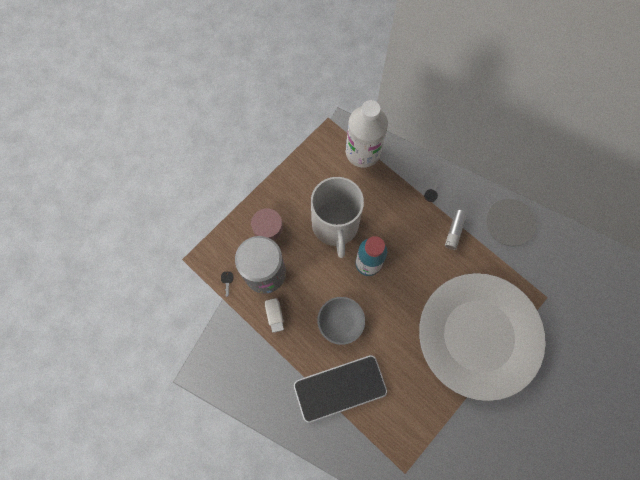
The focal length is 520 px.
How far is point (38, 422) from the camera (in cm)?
146.3
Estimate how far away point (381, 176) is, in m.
0.974
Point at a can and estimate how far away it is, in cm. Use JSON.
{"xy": [261, 264], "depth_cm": 81.3}
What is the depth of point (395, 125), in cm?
154.5
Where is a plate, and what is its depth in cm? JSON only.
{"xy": [482, 337], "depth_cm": 88.6}
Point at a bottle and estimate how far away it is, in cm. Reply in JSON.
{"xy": [366, 134], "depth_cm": 86.8}
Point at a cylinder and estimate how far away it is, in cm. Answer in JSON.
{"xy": [267, 224], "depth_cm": 91.9}
